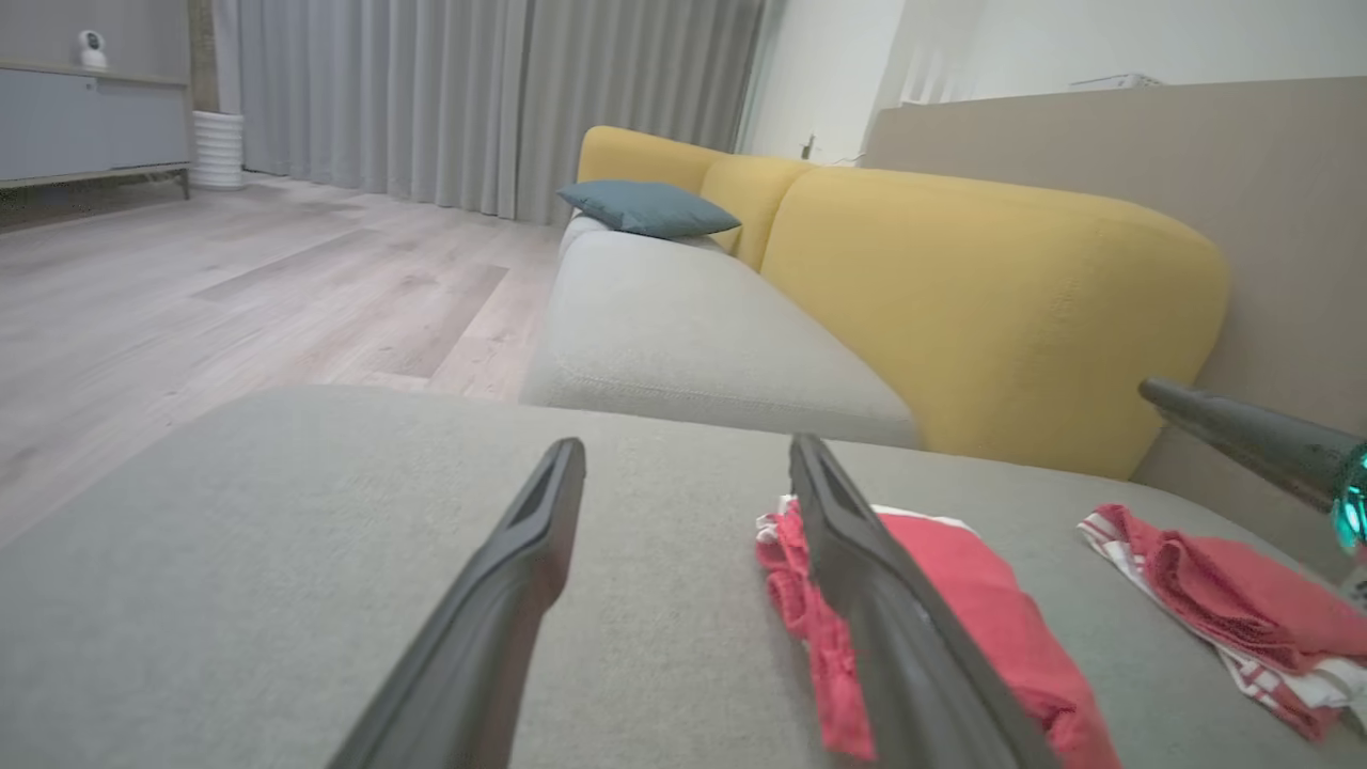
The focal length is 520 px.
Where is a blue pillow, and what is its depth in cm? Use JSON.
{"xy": [645, 209], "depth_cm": 166.5}
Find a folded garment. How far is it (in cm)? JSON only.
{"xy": [961, 578], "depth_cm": 26.2}
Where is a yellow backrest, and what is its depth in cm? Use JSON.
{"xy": [961, 298], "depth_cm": 77.3}
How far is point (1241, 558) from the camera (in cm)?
39.9
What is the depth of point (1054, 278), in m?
0.642
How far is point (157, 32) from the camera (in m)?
2.230
